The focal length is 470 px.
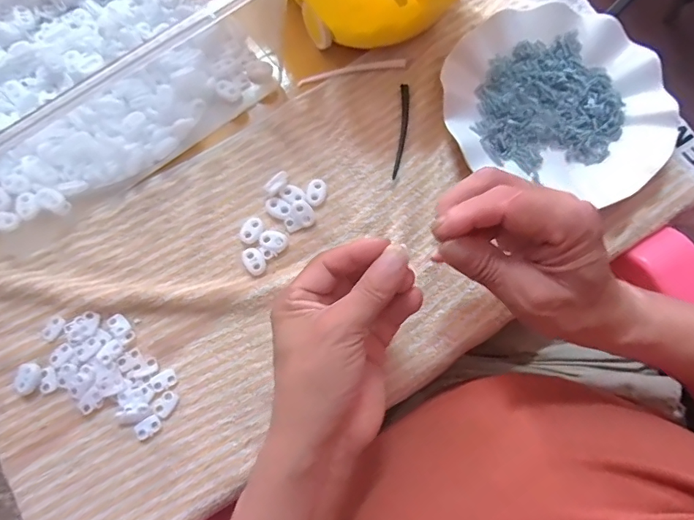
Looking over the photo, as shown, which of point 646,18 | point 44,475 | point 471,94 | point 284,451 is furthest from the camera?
point 646,18

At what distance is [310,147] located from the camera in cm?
39.5

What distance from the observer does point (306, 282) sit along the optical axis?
0.958 ft

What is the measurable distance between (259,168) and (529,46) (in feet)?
0.834

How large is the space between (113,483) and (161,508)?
39 mm

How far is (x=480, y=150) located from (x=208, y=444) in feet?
1.005

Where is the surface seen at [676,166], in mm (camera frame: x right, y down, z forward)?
(279, -79, 398)

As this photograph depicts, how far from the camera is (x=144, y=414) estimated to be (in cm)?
33.8

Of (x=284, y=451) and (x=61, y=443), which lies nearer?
(x=284, y=451)

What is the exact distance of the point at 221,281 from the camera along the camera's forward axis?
14.40 inches

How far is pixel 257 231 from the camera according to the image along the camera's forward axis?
373 mm

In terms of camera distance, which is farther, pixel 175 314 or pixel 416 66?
pixel 416 66

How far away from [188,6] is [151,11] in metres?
0.031

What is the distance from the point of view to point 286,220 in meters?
0.375

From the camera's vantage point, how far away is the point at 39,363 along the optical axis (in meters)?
0.346

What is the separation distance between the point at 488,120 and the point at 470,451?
0.852 feet

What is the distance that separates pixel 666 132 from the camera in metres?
0.381

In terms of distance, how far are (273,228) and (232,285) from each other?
5.5 cm

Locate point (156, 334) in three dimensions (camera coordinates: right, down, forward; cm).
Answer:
(-14.4, 5.7, 35.5)

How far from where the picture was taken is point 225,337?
14.08 inches

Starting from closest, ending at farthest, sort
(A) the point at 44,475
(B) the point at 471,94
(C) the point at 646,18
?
(A) the point at 44,475
(B) the point at 471,94
(C) the point at 646,18

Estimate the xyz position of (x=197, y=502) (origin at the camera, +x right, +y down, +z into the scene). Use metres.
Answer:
(-0.105, 0.171, 0.330)
